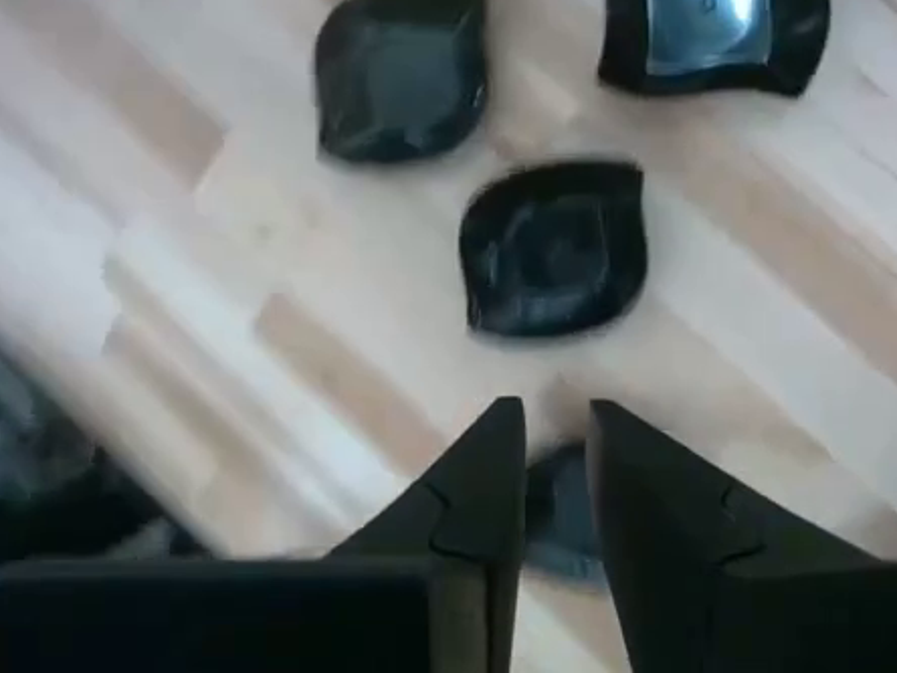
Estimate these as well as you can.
How far does the leaf plate lie from the point of view of this shot, in centimetres? Just the number. 31.0
Edge to edge, how wide is the leaf plate, in centimetres? Just the number. 8.9
